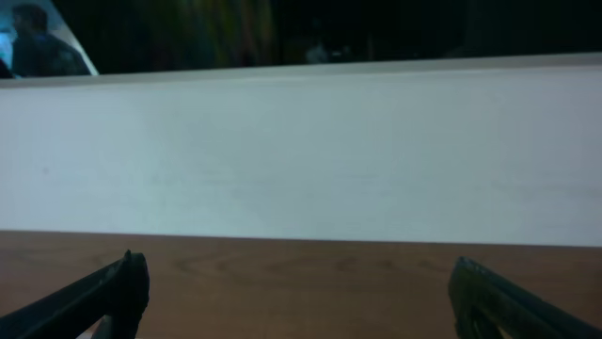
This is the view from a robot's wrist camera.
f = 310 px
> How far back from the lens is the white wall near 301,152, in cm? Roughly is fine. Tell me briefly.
The white wall near 301,152 is at a depth of 62 cm.
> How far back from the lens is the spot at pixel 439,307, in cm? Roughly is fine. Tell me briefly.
The spot at pixel 439,307 is at a depth of 49 cm.
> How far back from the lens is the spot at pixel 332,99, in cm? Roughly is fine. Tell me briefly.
The spot at pixel 332,99 is at a depth of 58 cm.
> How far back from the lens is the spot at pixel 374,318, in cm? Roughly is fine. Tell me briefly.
The spot at pixel 374,318 is at a depth of 48 cm.
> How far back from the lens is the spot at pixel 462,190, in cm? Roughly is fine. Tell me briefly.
The spot at pixel 462,190 is at a depth of 62 cm.
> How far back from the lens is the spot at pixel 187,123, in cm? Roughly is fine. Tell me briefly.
The spot at pixel 187,123 is at a depth of 63 cm.
